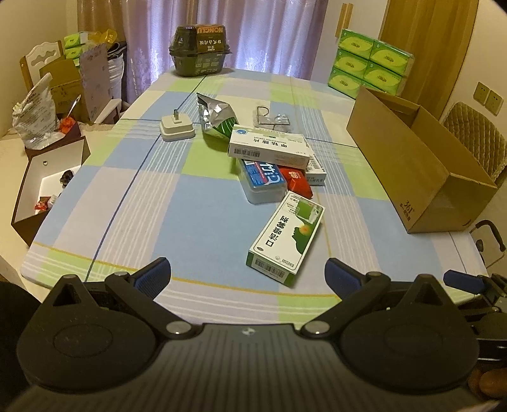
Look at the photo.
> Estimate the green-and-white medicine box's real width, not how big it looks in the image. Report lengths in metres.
Just about 0.055 meters.
